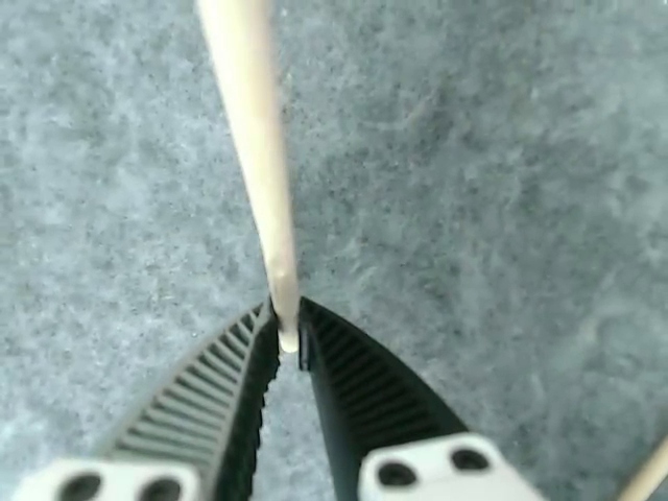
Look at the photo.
Q: the depth at point (x=158, y=43)?
A: ~0.11 meters
Q: how far is it point (x=421, y=159) to point (x=596, y=38)
A: ~0.05 meters
Q: Camera distance of point (x=596, y=38)?
A: ~0.11 meters
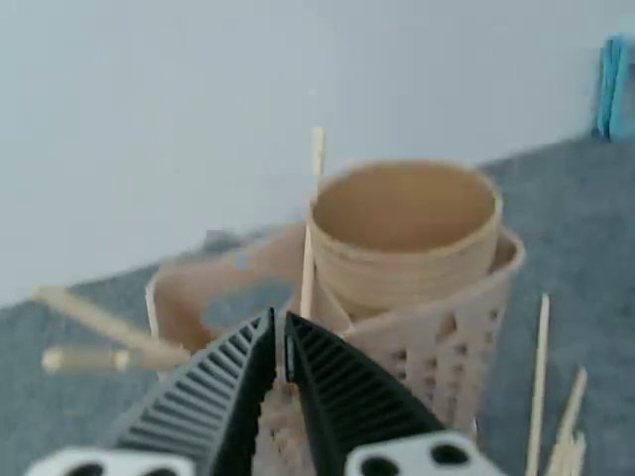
Q: the depth at the pale wall seen at (x=199, y=100)?
A: ~0.40 meters
Q: how far is it point (x=589, y=171) to the pale wall seen at (x=199, y=100)
A: ~0.37 meters
Q: Camera distance of point (x=67, y=30)?
A: ~0.34 meters
